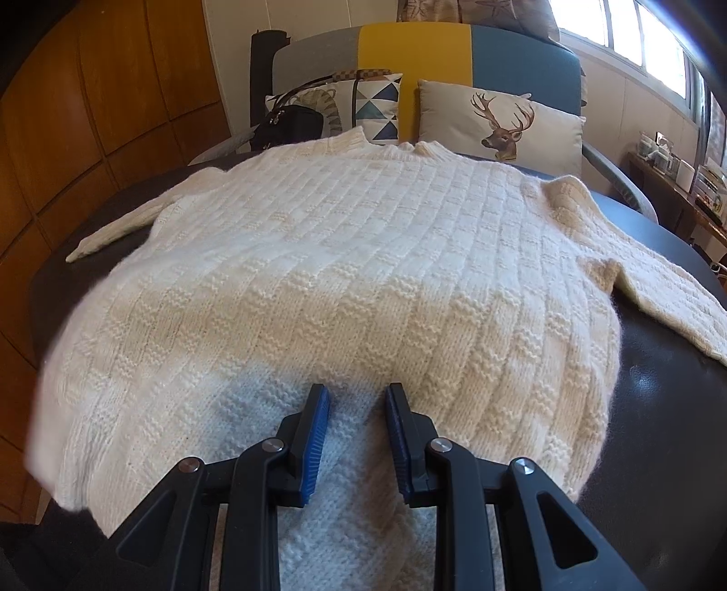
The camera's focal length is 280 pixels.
Which one is closer to the lens, the spot at [415, 84] or the spot at [358, 317], in this image? Answer: spot at [358, 317]
Could you work out the distance between the spot at [415, 84] and the spot at [358, 317], in centimeters? Answer: 89.3
Which object lies further away from the lens, the spot at [486, 390] or the spot at [490, 274]? Answer: spot at [490, 274]
camera to the spot at [146, 369] distance pls
[centimeters] Answer: 12.3
Based on this photo, what's the distance between the spot at [470, 406] and the spot at [490, 274], in centimeters? Answer: 8.2
Tell me how far into the scene the spot at [126, 313] sits, measured from the camera. [centimeters] Answer: 13.1
